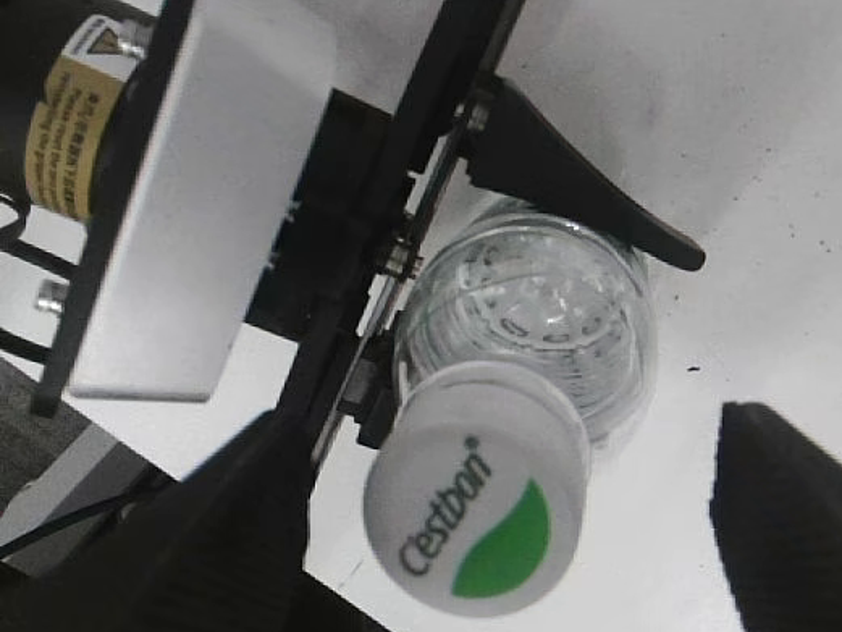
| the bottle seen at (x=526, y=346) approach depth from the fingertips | 5.0 centimetres. |
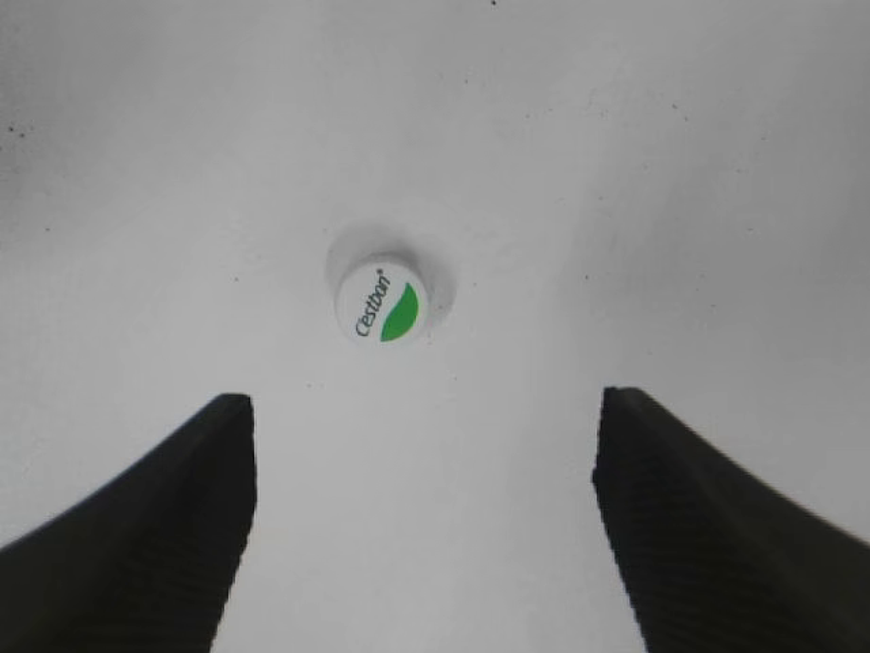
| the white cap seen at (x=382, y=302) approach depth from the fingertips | 9.4 centimetres. |
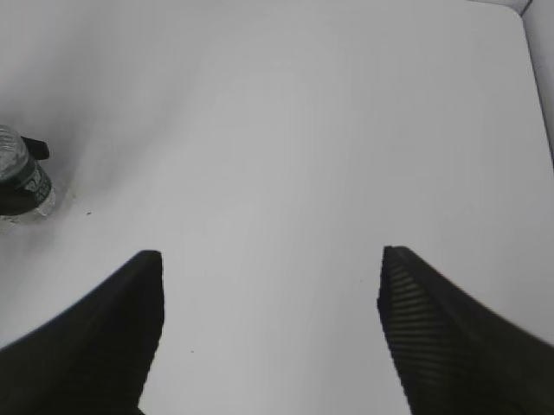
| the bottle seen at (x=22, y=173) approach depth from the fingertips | 24.8 centimetres. |
